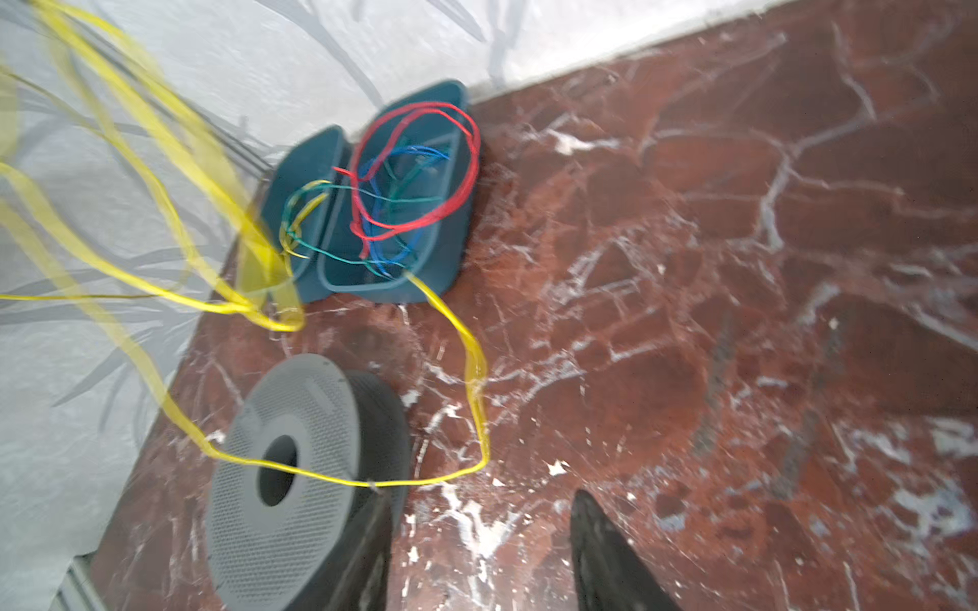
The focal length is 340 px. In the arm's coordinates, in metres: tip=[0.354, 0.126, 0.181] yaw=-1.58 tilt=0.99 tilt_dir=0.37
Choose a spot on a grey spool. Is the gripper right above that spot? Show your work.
Grey spool: at (321, 418)
Spot straight below the gripper: (601, 485)
Gap right in the picture: about -0.217 m
Gap up in the picture: about 0.050 m
Picture right, in the arm's axes = (cos(yaw), sin(yaw)) = (cos(-1.58), sin(-1.58)) = (-0.009, -1.000)
Picture up, in the arm's axes = (-sin(yaw), cos(yaw)) = (1.000, -0.009)
Move = gap right * picture right + gap up * picture up = -0.217 * (-0.009, -1.000) + 0.050 * (1.000, -0.009) = (0.052, 0.217) m
Target = tip + move = (0.354, 0.126) + (0.052, 0.217) = (0.406, 0.343) m
Length of the move = sqrt(0.052^2 + 0.217^2) = 0.223 m
Lined up (within 0.02 m)? 0.223 >= 0.02, so no
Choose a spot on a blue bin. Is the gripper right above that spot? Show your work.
Blue bin: at (439, 240)
Spot straight below the gripper: (601, 485)
Gap right in the picture: about -0.107 m
Gap up in the picture: about 0.194 m
Picture right, in the arm's axes = (cos(yaw), sin(yaw)) = (cos(-1.58), sin(-1.58)) = (-0.009, -1.000)
Picture up, in the arm's axes = (-sin(yaw), cos(yaw)) = (1.000, -0.009)
Move = gap right * picture right + gap up * picture up = -0.107 * (-0.009, -1.000) + 0.194 * (1.000, -0.009) = (0.195, 0.105) m
Target = tip + move = (0.354, 0.126) + (0.195, 0.105) = (0.549, 0.231) m
Length of the move = sqrt(0.195^2 + 0.105^2) = 0.221 m
Lined up (within 0.02 m)? 0.221 >= 0.02, so no
